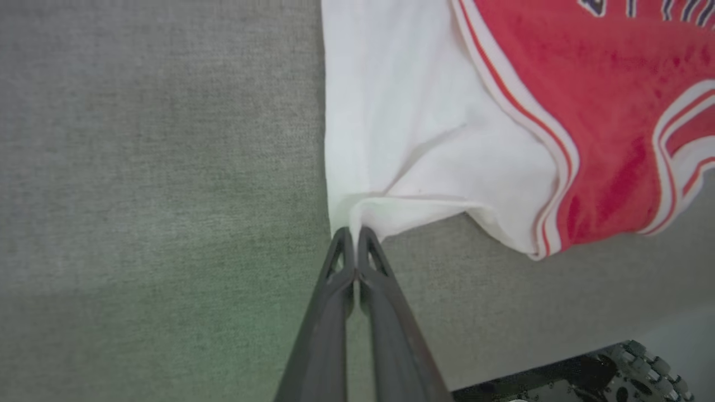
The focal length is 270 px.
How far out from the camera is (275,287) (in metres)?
0.113

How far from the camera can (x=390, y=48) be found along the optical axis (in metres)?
0.119

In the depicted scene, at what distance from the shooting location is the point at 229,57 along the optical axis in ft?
0.371

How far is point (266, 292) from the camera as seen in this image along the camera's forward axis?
0.113 meters

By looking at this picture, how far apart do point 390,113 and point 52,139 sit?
5.31 inches

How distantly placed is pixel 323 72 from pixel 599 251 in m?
0.171

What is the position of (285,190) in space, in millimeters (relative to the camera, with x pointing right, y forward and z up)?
(-30, 115, 2)

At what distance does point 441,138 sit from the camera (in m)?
0.124

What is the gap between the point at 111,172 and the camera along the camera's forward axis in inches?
4.07

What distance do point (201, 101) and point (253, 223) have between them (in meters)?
0.054

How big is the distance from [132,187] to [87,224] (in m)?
0.021

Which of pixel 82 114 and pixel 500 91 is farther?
pixel 500 91

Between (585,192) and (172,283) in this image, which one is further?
(585,192)

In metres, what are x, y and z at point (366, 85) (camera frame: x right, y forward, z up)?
(0.004, 0.117, 0.047)

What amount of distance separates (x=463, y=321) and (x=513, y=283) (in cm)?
3.1

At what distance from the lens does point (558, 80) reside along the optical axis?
0.442ft

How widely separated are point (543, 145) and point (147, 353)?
0.194 metres

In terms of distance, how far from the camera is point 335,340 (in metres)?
0.062

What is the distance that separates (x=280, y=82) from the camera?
0.382 feet

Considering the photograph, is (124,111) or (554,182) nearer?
(124,111)

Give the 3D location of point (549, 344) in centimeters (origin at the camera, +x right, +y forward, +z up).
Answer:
(10.3, 14.3, -8.1)
